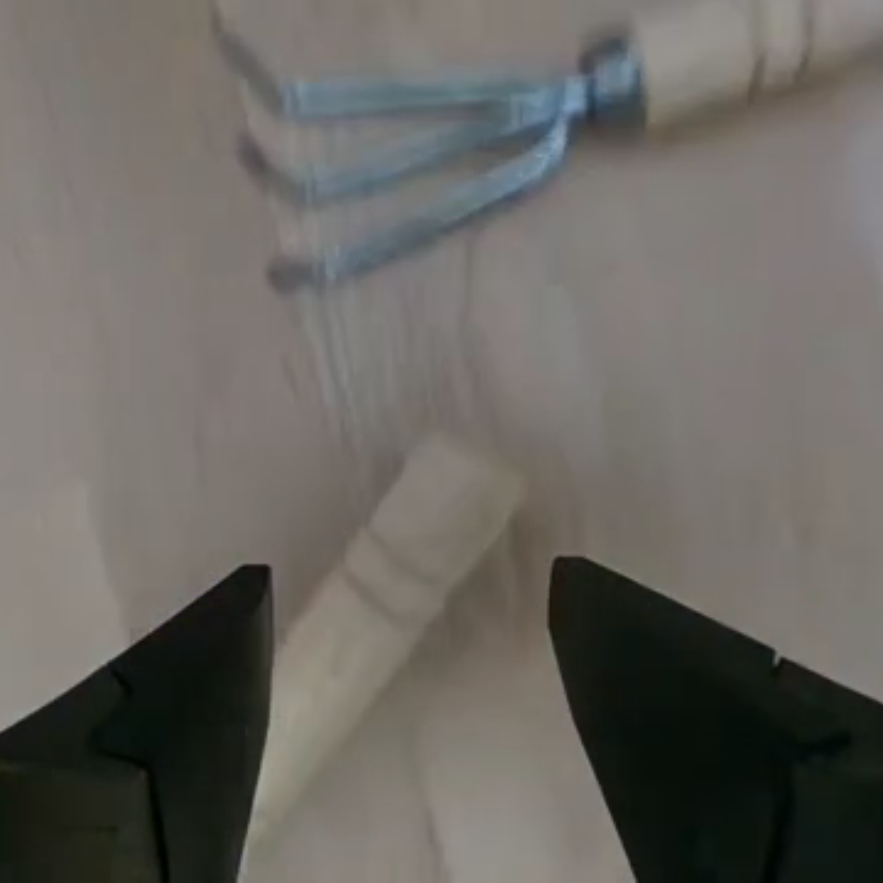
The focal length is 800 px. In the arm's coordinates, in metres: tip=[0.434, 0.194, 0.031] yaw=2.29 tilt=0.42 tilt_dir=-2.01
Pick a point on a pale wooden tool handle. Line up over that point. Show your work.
Pale wooden tool handle: at (376, 611)
Spot straight below the gripper: (422, 565)
Offset right in the picture: about -0.008 m
Offset up in the picture: about -0.009 m
Picture right, in the arm's axes = (cos(yaw), sin(yaw)) = (cos(2.29), sin(2.29)) = (-0.659, 0.752)
Picture up, in the arm's axes = (-sin(yaw), cos(yaw)) = (-0.752, -0.659)
Move = offset right * picture right + offset up * picture up = -0.008 * (-0.659, 0.752) + (-0.009) * (-0.752, -0.659) = (0.012, 0.000) m
Target = tip + move = (0.434, 0.194) + (0.012, 0.000) = (0.446, 0.194) m
Length of the move = sqrt(0.012^2 + 0.000^2) = 0.012 m
Lined up to begin with (within 0.02 m)? 0.012 < 0.02, so yes
